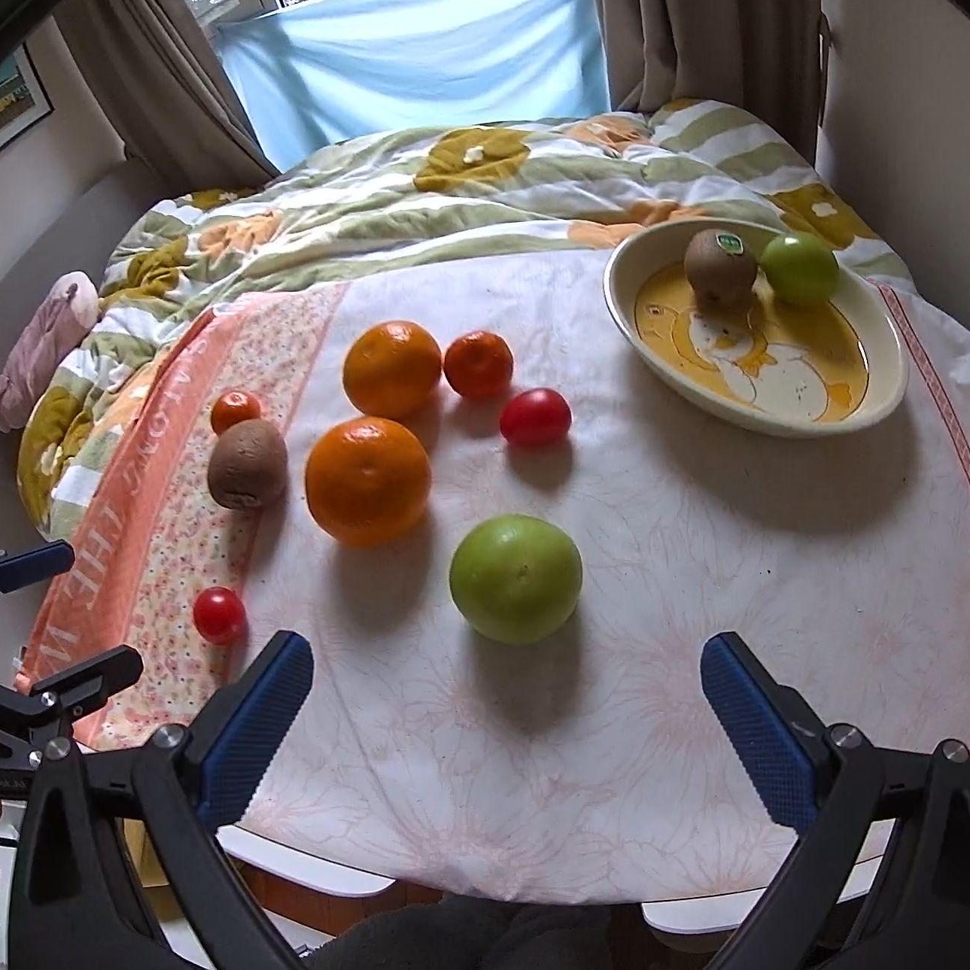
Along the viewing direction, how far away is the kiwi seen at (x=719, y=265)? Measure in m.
I'd say 0.232 m.
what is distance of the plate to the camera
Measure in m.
I'd estimate 0.228 m.
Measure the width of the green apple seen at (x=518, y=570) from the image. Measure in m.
That'd be about 0.049 m.
